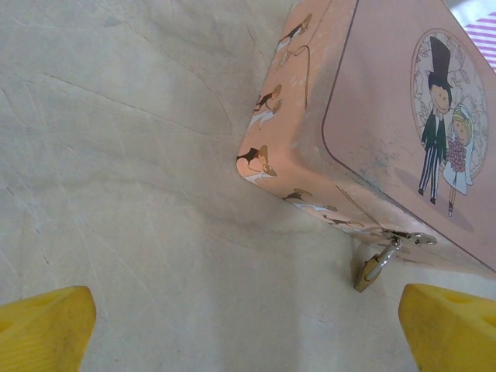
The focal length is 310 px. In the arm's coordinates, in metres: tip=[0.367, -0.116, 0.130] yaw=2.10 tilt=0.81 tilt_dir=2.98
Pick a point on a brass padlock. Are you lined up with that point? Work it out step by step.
Brass padlock: at (372, 267)
Spot straight below the gripper: (142, 267)
Gap right in the image ≈ 0.183 m
Gap up in the image ≈ -0.011 m
Image right, in the arm's axes = (cos(yaw), sin(yaw)) = (cos(2.10), sin(2.10)) = (-0.505, 0.863)
Image up, in the arm's axes = (-sin(yaw), cos(yaw)) = (-0.863, -0.505)
Move = gap right × image right + gap up × image up = 0.183 × (-0.505, 0.863) + (-0.011) × (-0.863, -0.505) = (-0.083, 0.163) m
Target = tip + move = (0.367, -0.116) + (-0.083, 0.163) = (0.284, 0.047) m
Distance to move = √((-0.083)² + 0.163²) = 0.183 m
Lined up (within 0.02 m)? 0.183 ≥ 0.02, so no
